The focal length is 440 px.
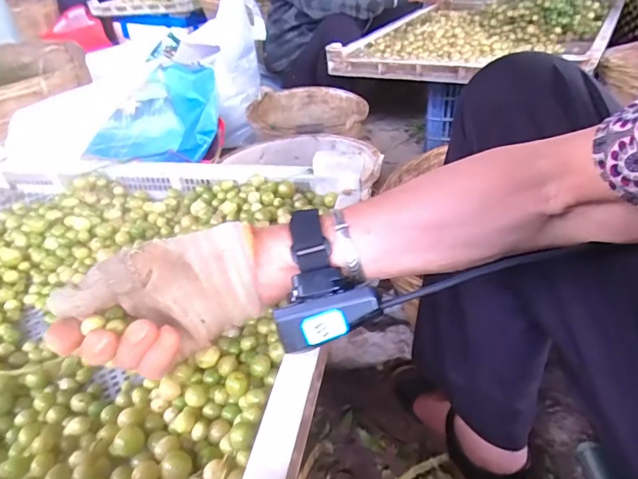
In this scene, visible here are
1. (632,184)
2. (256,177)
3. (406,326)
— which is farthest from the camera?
(406,326)

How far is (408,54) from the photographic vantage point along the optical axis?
1.075 m

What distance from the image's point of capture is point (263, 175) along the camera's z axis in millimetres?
540

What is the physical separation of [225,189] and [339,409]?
1.149 feet

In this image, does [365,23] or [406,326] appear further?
[365,23]

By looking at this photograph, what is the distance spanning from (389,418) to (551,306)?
1.123 feet

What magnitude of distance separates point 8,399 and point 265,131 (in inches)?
31.41

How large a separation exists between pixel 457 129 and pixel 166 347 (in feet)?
0.993

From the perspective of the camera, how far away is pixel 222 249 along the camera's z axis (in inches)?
12.26

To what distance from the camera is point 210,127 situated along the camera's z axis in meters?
0.773

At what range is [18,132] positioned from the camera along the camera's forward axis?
959 mm

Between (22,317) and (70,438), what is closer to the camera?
(70,438)

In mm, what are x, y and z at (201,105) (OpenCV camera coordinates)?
(-211, -239, 790)

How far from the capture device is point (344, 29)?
1.199 m

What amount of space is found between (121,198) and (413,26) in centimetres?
102.6

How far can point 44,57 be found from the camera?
1.182 meters

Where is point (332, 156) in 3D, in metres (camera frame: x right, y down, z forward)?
(0.016, -0.098, 0.520)

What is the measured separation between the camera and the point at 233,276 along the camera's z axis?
305 mm

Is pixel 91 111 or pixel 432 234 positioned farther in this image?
pixel 91 111

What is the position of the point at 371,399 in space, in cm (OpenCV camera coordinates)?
(7.6, 23.3, 64.3)

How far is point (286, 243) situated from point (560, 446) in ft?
1.676

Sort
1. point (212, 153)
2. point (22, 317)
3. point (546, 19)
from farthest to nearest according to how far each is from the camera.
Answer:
1. point (546, 19)
2. point (212, 153)
3. point (22, 317)

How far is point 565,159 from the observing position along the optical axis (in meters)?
0.278
